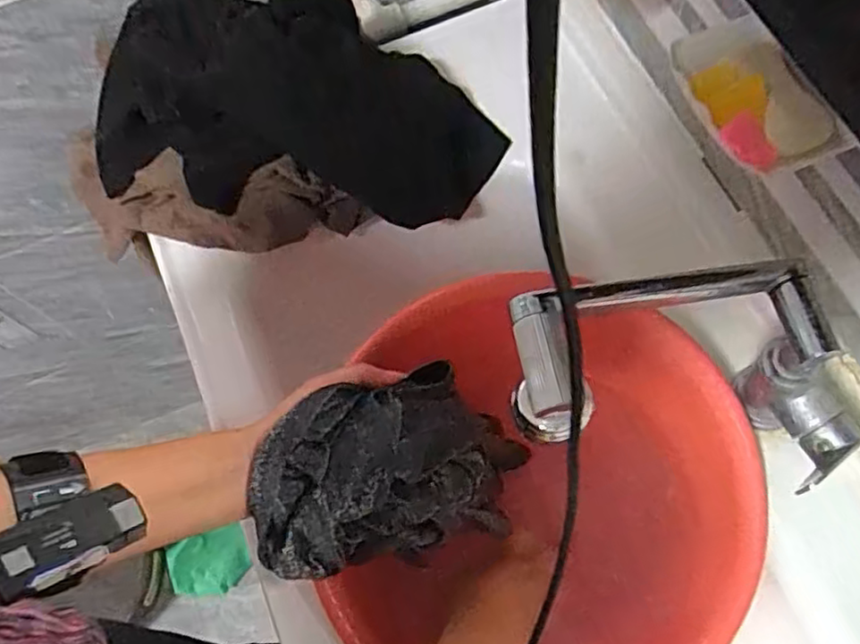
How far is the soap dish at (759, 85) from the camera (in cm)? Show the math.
Edge pixels: (697, 32), (805, 165)
True size ≈ 11.6 cm
Size in pixels = √((805 − 697)² + (165 − 32)²) = 171 px
Focal length ≈ 650 px
Distance = focal length × true size ÷ size in pixels = 650 × 11.6 ÷ 171 = 44.1 cm
